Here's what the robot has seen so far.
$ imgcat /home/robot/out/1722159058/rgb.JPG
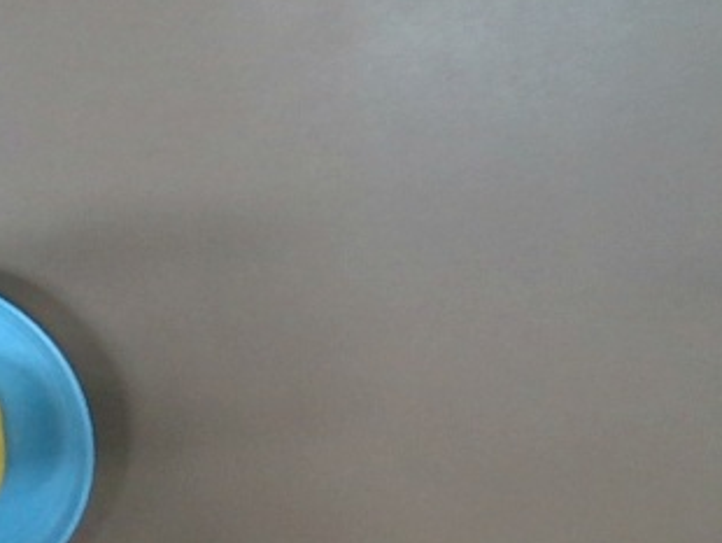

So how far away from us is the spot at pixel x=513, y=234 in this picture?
50.7 centimeters.
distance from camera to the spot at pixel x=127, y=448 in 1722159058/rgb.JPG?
50.9 centimeters.
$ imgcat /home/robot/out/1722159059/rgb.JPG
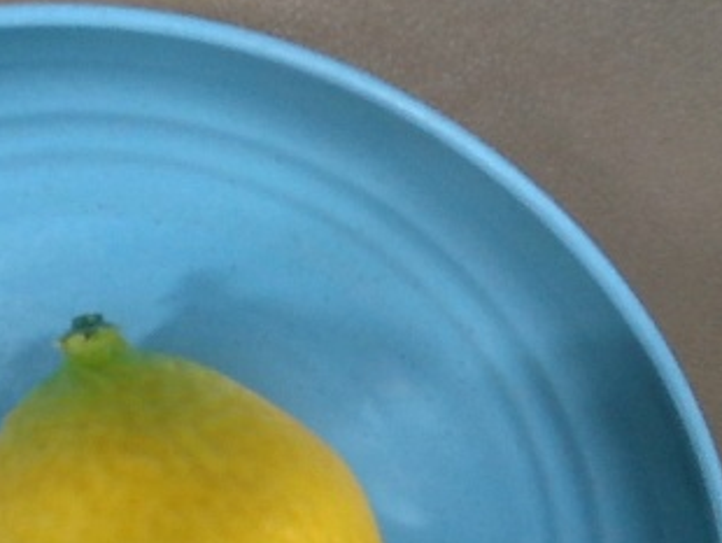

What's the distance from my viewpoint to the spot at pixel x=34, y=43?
11.4 centimeters.
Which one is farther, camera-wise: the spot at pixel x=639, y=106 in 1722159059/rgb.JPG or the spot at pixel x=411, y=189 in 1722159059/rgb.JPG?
The spot at pixel x=639, y=106 in 1722159059/rgb.JPG.
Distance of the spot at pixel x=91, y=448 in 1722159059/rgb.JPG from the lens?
9.9 centimeters.
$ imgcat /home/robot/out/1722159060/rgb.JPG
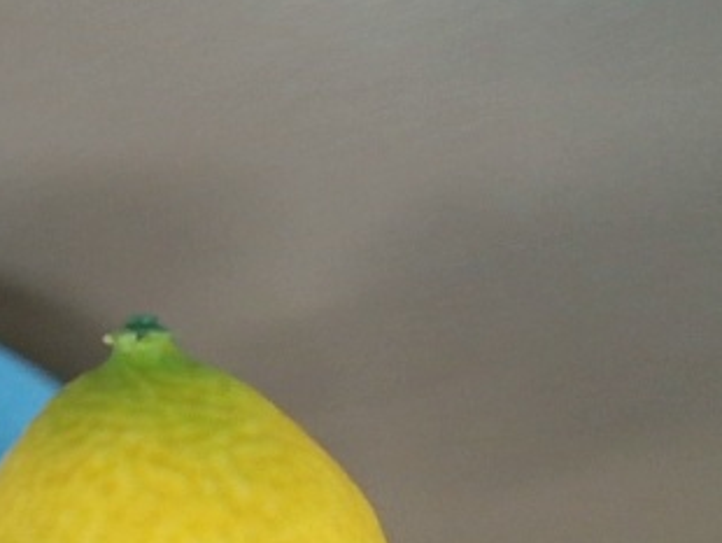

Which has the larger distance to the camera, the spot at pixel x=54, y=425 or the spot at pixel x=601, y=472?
The spot at pixel x=601, y=472.
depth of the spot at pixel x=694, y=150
26.3 centimeters.
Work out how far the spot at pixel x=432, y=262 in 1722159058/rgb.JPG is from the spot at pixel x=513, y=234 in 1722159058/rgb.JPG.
4.7 centimeters.
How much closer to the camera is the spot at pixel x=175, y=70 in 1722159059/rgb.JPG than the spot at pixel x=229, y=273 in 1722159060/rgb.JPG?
12.4 centimeters.
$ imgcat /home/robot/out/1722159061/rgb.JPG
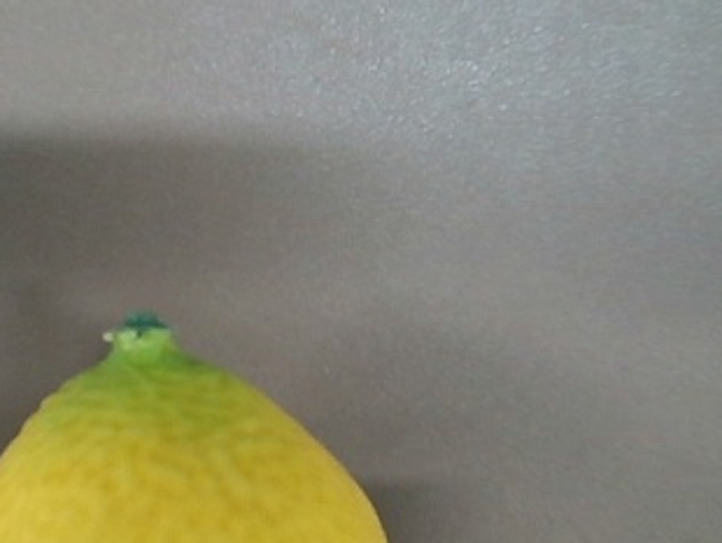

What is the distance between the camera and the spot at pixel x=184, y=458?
10.4 centimeters.
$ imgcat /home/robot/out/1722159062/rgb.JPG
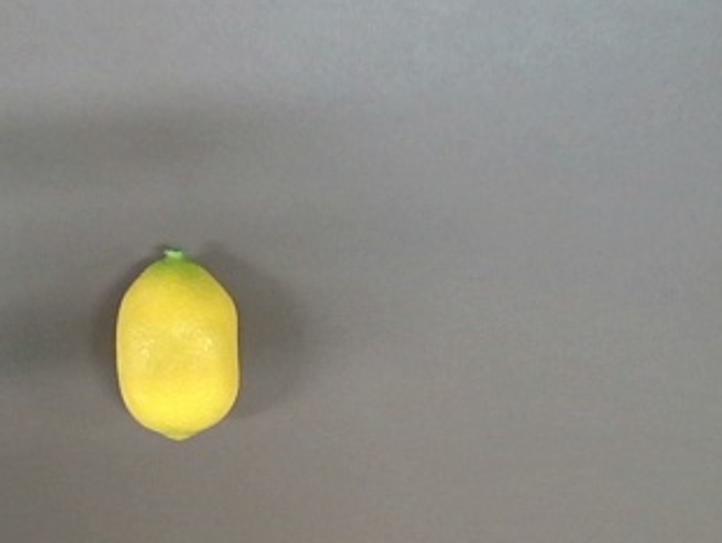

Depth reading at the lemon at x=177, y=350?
40.9 centimeters.
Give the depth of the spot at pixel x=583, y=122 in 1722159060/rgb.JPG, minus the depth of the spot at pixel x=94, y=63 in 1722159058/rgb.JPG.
-21.8 centimeters.
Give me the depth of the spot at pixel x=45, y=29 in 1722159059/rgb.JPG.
11.2 centimeters.
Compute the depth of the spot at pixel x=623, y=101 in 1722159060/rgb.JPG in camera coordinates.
25.5 centimeters.
